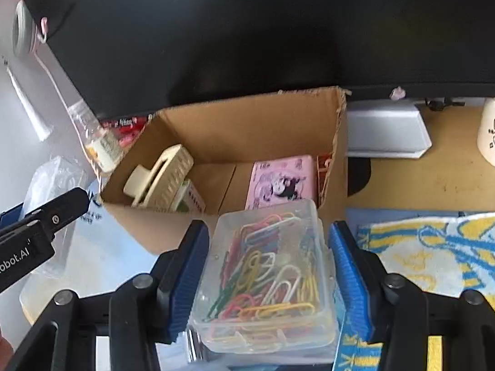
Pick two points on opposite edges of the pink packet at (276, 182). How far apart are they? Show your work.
Physical size ≈ 6.7 cm
Edges: (249, 186), (315, 177)
Size in the image = √((315 - 249)² + (186 - 177)²) = 67 px
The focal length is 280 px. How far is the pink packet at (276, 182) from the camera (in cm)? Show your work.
Distance = focal length × physical size / size in the image = 280 × 6.7 / 67 = 28.0 cm
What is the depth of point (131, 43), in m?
0.283
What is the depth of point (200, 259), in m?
0.101
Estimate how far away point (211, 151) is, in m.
0.377
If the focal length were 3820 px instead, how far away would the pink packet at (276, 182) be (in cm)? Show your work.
Distance = focal length × physical size / size in the image = 3820 × 6.7 / 67 = 382.0 cm
